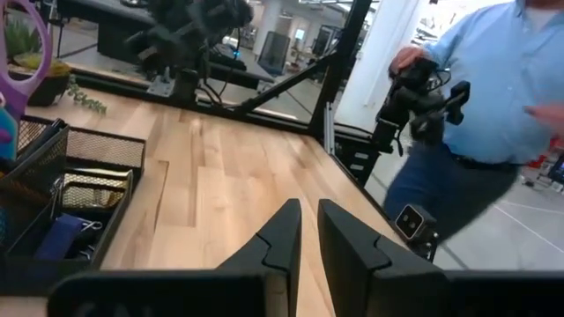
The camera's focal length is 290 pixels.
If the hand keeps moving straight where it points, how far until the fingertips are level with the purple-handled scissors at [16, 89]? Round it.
13 cm
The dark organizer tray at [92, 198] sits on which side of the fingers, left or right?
left
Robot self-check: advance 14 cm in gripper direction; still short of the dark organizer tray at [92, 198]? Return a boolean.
true
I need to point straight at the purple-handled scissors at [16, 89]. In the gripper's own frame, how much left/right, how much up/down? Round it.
left by 23 cm, then up by 3 cm
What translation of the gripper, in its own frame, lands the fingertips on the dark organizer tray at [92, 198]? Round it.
left by 22 cm, then down by 9 cm, then forward by 18 cm
